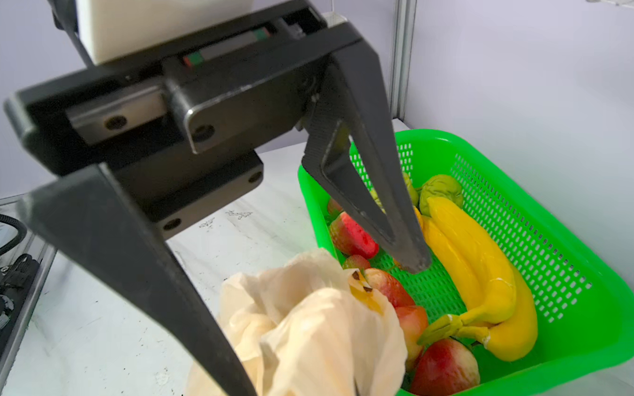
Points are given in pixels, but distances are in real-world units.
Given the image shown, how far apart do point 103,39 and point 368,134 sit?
8.0 cm

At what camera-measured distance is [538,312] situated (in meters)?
0.358

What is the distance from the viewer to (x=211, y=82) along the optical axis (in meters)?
0.096

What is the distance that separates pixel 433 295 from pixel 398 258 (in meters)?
0.306

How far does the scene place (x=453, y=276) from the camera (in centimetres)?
39.5

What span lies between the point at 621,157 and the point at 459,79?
28.7 cm

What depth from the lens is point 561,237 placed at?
1.087ft

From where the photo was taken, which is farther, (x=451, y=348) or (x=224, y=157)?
(x=451, y=348)

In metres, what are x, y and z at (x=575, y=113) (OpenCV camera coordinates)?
(0.327, -0.099, 0.393)

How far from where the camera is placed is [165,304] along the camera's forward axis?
83 mm

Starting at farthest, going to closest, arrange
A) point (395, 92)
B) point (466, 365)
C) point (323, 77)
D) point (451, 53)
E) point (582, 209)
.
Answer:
1. point (395, 92)
2. point (451, 53)
3. point (582, 209)
4. point (466, 365)
5. point (323, 77)

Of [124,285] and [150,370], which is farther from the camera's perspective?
[150,370]

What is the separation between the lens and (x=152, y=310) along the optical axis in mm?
81

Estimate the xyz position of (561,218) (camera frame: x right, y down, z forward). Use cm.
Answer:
(34.6, 2.7, 43.5)

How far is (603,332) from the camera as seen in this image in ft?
0.899

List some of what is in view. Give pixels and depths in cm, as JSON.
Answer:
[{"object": "green basket", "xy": [589, 326], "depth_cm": 29.2}]

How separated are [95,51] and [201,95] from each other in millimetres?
29

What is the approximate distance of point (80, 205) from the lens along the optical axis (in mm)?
78
